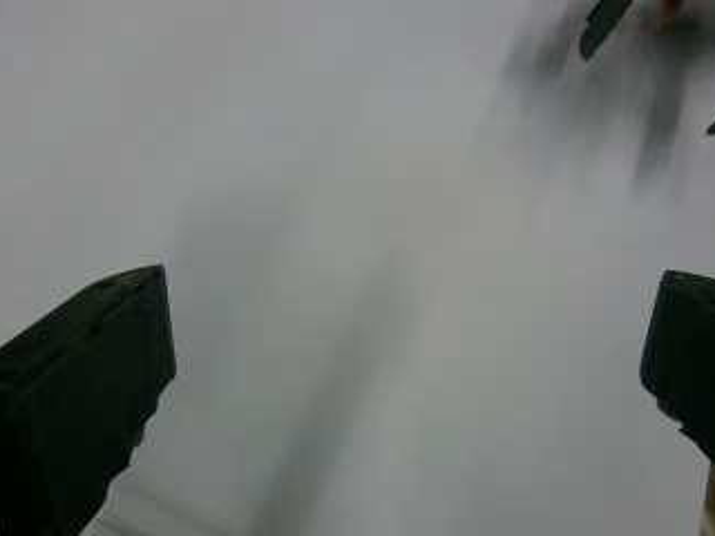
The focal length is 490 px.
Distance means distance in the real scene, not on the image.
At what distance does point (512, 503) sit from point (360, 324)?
0.112 metres

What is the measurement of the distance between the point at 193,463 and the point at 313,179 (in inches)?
6.45

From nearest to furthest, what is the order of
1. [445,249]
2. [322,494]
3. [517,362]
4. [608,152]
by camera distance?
[322,494] < [517,362] < [445,249] < [608,152]

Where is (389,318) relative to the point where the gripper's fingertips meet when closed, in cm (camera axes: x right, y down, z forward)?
(0.7, 1.9, 14.4)

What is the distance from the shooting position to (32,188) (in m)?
0.272

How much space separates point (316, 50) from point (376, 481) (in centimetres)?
26.7

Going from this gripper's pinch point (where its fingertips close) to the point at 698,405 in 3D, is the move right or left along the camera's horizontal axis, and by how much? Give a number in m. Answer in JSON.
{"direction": "right", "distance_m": 0.044}

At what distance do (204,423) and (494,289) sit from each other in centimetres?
16.6

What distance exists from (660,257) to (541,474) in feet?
0.482

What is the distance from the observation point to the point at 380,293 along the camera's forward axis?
26.3cm

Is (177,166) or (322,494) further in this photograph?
(177,166)

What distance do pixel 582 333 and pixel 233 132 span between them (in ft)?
0.763

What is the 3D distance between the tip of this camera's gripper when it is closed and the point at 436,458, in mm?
149

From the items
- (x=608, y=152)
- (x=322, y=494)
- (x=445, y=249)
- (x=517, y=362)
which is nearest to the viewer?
(x=322, y=494)

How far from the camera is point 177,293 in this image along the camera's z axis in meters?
0.256

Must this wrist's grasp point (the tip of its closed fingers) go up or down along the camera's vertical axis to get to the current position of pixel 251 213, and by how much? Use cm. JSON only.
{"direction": "up", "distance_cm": 3.9}

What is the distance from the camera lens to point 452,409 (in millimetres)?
242

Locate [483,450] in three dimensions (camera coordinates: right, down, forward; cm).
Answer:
(6.2, 8.9, 23.5)

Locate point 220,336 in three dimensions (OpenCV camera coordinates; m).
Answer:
(-0.070, 0.035, 0.249)

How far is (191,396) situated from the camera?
237 mm

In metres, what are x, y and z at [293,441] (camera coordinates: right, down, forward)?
(-0.030, 0.083, 0.232)

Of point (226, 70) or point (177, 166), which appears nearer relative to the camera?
point (177, 166)

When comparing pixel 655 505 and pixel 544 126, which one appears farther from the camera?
pixel 544 126

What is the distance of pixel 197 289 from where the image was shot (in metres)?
0.257

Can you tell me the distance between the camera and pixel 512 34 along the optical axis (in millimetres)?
340

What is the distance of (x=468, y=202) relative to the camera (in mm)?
288

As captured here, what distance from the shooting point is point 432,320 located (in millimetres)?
259
